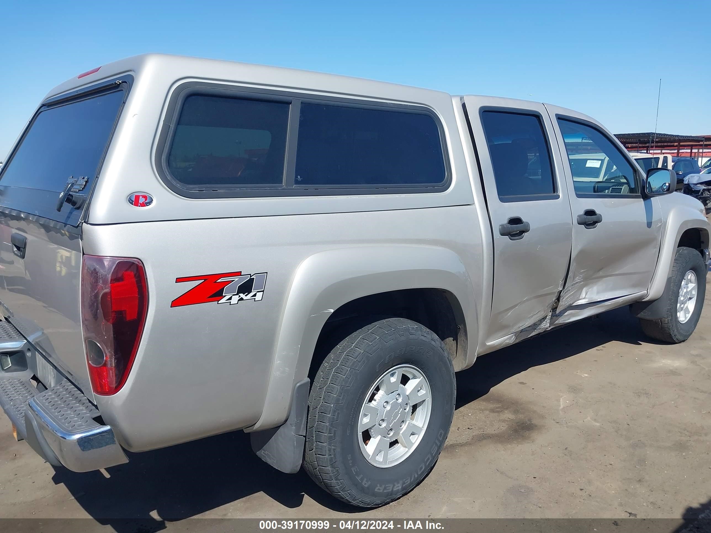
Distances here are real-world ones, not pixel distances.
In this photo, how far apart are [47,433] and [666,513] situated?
9.45 feet

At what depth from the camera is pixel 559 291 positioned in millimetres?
3891

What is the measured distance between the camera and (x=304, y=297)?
2.37 metres

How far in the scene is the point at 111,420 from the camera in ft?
6.91

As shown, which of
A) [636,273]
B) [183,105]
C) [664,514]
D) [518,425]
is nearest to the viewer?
[183,105]

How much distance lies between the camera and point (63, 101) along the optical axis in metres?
3.11

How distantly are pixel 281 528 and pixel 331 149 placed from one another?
1.84 meters

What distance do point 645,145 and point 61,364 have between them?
2896 centimetres

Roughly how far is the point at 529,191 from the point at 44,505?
10.8ft

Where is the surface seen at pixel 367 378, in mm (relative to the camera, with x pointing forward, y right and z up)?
(2625, 57, -515)

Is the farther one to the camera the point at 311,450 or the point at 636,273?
the point at 636,273

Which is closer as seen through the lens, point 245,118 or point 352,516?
point 245,118

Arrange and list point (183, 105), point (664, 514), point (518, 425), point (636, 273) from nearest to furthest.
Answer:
point (183, 105) → point (664, 514) → point (518, 425) → point (636, 273)

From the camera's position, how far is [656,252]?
4773mm

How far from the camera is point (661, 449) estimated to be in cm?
349

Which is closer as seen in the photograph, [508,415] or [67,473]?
[67,473]

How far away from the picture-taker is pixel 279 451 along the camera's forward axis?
253 centimetres

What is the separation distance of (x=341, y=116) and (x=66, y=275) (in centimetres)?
141

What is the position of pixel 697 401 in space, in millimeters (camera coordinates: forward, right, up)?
(4156, 2496, -985)

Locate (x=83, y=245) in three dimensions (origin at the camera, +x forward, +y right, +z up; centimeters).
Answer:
(204, -97, 8)

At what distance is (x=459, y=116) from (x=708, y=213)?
17.0m

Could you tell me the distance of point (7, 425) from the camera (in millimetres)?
3895

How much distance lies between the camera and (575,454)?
343 centimetres
